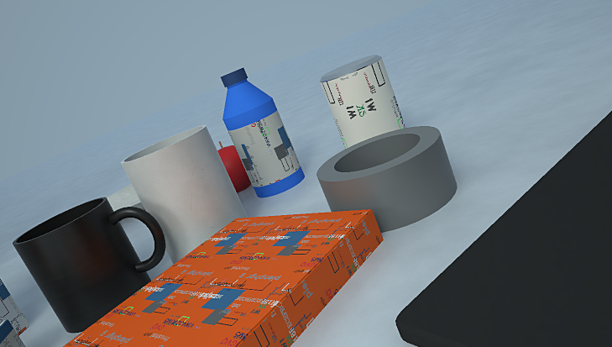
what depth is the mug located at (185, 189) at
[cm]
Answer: 44.0
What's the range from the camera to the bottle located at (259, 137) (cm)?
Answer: 55.7
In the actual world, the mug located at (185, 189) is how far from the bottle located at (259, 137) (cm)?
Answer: 14.2
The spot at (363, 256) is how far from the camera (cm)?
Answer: 33.7
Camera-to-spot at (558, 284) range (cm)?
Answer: 22.1
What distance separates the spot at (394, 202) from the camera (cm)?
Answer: 35.9
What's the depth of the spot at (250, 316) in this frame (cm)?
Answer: 27.3
